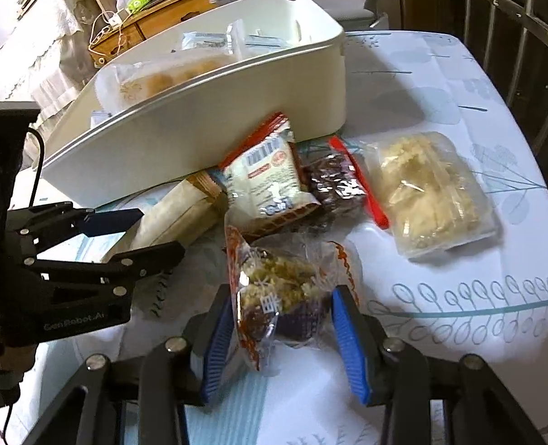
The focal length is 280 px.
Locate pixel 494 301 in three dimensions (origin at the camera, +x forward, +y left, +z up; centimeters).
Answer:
(12.5, -13.3, -4.9)

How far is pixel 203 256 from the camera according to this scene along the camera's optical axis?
7.85 inches

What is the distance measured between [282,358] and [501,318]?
0.14 metres

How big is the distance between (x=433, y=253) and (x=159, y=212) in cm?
19.2

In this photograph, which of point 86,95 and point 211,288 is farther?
point 86,95

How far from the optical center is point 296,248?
11.7cm

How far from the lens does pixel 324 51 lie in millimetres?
151

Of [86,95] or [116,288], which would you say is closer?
[116,288]

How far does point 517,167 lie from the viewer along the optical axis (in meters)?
0.16

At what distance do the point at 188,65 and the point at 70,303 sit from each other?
0.17 m

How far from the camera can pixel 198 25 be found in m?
0.31

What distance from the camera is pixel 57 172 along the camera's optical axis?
0.21 m

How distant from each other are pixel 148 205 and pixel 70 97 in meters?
1.43

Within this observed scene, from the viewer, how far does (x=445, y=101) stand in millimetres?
215

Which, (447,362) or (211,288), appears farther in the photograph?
(211,288)

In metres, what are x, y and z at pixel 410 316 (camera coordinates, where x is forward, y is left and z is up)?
(0.139, -0.077, -0.054)

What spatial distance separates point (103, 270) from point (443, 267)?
19.8 cm

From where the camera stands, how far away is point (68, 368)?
179mm

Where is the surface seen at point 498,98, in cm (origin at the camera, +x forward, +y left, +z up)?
(20.0, -23.5, 13.1)

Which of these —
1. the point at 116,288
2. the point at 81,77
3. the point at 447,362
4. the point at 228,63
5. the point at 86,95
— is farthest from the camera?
the point at 81,77

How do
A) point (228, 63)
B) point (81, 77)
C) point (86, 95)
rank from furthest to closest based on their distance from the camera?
point (81, 77), point (86, 95), point (228, 63)

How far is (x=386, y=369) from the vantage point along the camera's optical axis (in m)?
0.07

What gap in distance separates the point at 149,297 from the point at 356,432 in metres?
0.17
